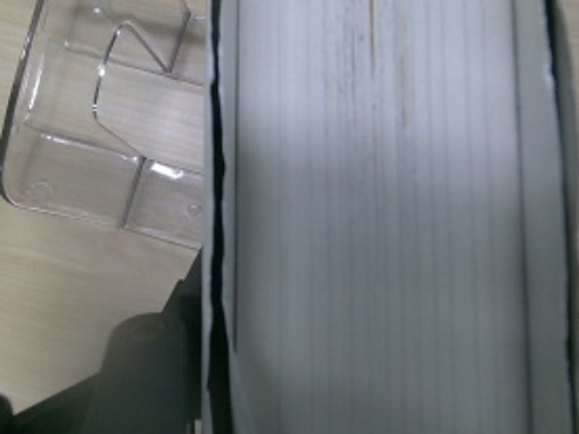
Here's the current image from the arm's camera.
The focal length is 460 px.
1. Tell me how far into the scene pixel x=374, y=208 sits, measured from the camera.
6 centimeters.
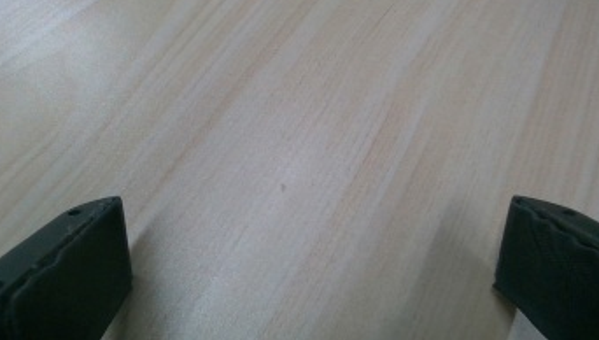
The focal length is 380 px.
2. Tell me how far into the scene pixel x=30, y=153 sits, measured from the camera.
11 centimeters.
